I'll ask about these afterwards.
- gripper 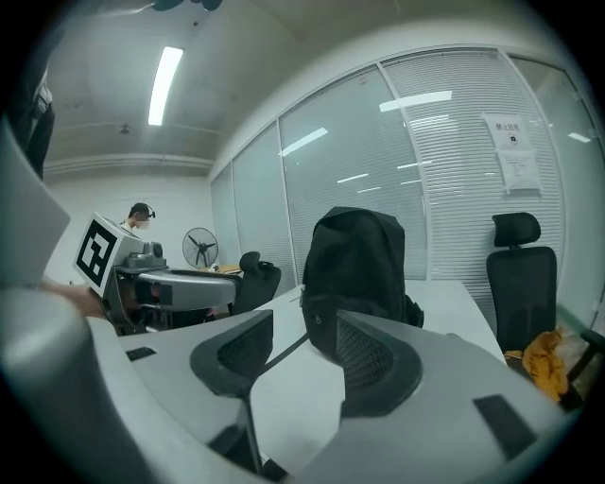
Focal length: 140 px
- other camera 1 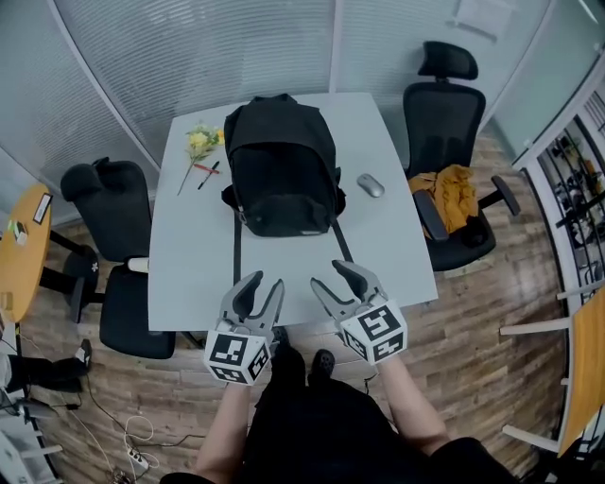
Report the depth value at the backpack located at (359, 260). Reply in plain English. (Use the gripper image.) Somewhere near 0.30 metres.
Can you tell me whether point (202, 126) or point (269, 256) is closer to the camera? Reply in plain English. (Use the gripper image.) That's point (269, 256).
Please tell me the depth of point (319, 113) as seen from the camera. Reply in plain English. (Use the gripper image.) I'd say 0.95 metres.
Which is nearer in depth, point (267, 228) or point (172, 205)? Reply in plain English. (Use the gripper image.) Point (267, 228), I think.
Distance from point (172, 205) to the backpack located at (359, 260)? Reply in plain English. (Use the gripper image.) About 3.21 metres, straight-line.
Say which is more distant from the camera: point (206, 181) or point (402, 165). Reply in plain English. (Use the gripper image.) Point (206, 181) is farther.
